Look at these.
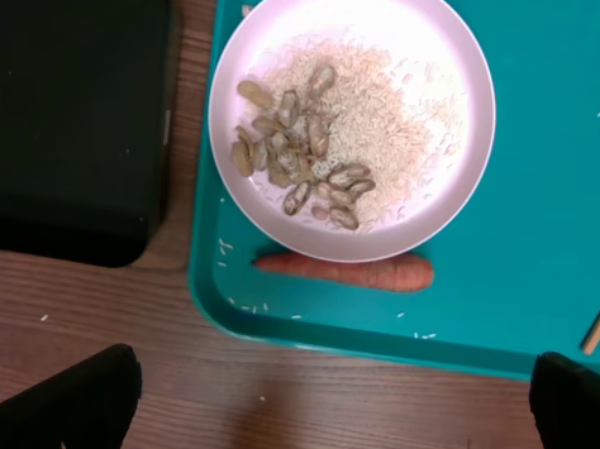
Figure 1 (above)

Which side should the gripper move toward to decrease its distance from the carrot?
right
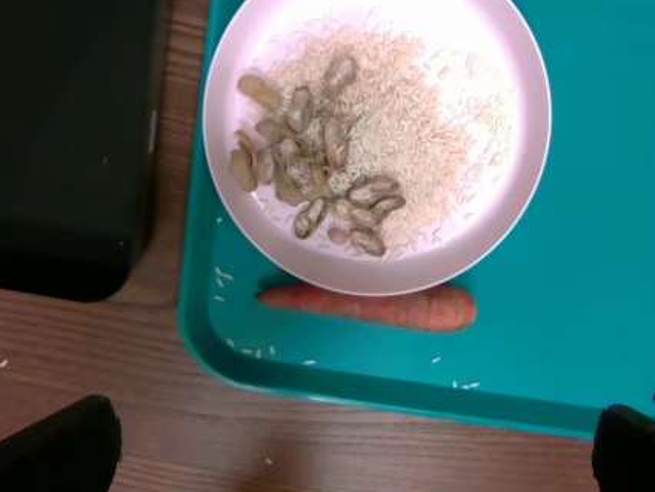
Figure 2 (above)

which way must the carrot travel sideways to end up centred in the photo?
left
